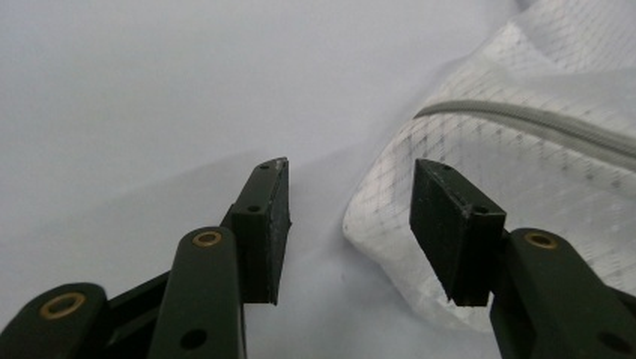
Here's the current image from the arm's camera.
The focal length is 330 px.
Question: What distance is the point at 212,301 from the camera at (centimetres)?
Answer: That's 5.3 centimeters.

Question: Between the point at 498,244 and the point at 208,38, which is further from where the shot was taken?
Answer: It would be the point at 208,38.

Question: Which object lies further away from the lens, the point at 415,329 or the point at 244,77?
Answer: I'd go with the point at 244,77.

